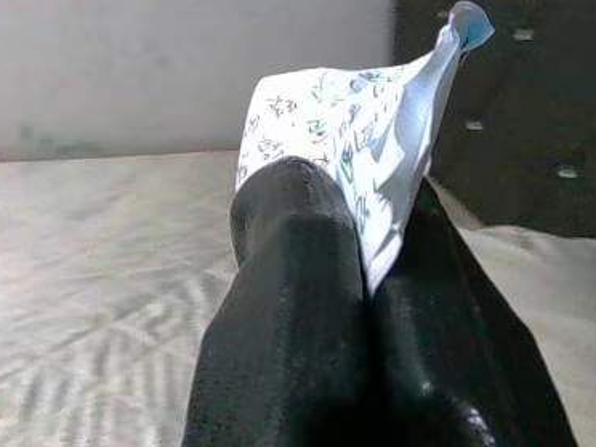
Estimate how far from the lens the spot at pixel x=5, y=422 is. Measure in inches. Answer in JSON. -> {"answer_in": 29.4}
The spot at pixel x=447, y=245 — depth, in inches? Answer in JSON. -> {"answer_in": 2.8}
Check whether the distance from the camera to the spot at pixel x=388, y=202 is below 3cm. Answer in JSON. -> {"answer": false}
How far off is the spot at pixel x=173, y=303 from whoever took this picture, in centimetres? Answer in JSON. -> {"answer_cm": 96.2}
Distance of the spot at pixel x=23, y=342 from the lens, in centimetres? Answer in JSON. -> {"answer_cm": 87.6}
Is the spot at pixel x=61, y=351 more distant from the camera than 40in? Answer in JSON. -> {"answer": false}
